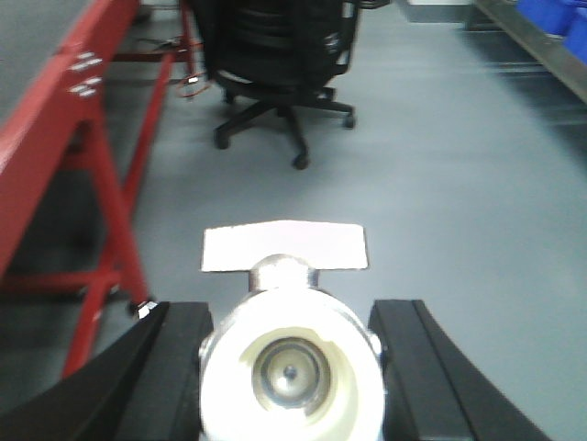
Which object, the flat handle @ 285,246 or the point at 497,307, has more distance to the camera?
point at 497,307
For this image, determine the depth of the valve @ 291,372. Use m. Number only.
0.105
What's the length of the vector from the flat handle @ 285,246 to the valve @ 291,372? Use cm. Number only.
3.8
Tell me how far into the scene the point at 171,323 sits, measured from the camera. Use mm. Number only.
104
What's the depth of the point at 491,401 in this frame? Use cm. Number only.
7.7
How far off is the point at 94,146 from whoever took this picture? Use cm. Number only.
91.4
